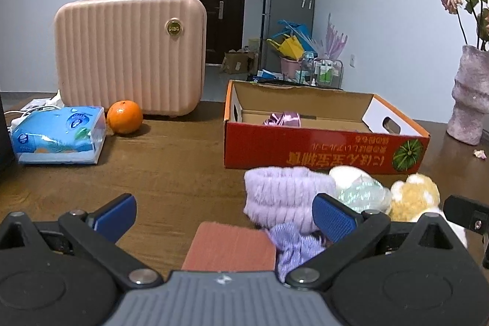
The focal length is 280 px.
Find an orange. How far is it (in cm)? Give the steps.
Pixel: (124, 116)
Endpoints: (122, 100), (127, 134)
Size in pixels = √((127 - 122)² + (134 - 100)²) = 34 px
Physical size ≈ 5.9 cm
Depth = focal length · physical size / size in pixels = 280 · 5.9 / 34 = 48.6 cm
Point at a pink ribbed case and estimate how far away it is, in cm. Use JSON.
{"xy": [131, 58], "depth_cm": 47.6}
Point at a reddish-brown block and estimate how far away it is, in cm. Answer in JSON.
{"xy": [231, 248], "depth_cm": 21.1}
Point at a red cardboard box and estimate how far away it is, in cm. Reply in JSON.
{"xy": [322, 149], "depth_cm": 36.2}
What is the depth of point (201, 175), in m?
0.364
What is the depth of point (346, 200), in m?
0.249
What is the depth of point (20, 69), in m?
2.621
